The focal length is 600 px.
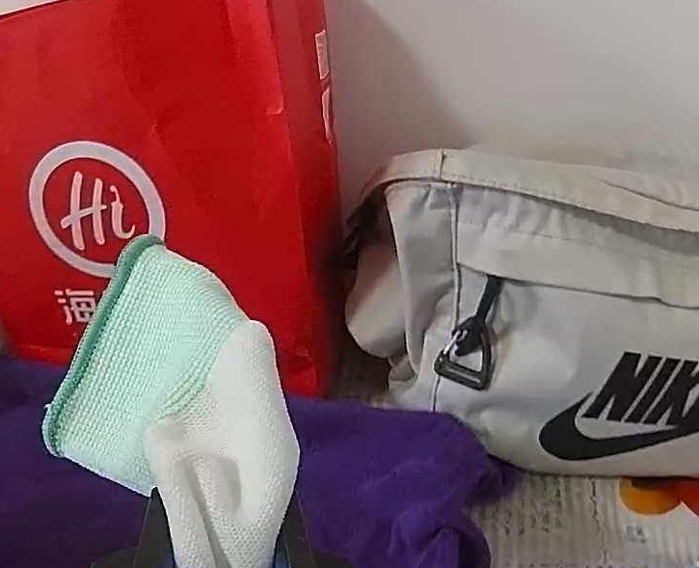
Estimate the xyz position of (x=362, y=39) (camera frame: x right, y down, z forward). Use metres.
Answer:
(0.014, -0.159, 0.366)

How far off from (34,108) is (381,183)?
0.635 feet

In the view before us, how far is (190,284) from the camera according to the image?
0.13 m

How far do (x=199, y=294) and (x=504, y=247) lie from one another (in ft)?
0.69

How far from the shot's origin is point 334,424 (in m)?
0.34

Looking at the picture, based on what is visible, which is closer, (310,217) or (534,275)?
(534,275)

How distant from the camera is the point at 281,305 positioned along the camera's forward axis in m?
0.33

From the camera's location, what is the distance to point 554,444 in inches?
12.62

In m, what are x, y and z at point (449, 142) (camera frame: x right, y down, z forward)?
(0.070, -0.096, 0.396)

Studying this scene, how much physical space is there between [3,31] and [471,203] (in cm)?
25.9

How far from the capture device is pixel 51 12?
0.816 feet

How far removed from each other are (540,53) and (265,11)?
20.0 centimetres

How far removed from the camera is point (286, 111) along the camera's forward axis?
0.900ft

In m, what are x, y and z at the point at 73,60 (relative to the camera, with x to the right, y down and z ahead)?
(-0.132, -0.117, 0.261)

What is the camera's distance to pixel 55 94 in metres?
0.27

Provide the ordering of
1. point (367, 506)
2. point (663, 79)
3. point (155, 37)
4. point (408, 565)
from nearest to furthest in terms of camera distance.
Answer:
1. point (155, 37)
2. point (408, 565)
3. point (367, 506)
4. point (663, 79)

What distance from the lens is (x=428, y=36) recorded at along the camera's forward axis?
36.2 centimetres

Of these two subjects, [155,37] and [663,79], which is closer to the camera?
[155,37]

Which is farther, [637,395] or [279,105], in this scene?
[637,395]

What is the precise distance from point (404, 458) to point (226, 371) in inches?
9.07

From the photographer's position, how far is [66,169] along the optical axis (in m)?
0.29

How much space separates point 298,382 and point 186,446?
25.3 centimetres

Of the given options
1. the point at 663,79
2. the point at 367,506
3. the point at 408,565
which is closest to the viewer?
the point at 408,565
